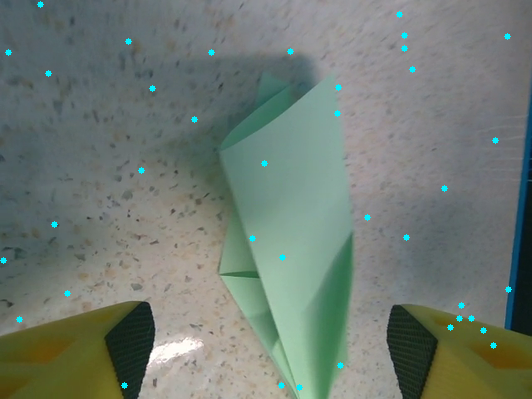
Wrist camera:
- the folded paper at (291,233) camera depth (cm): 14.2
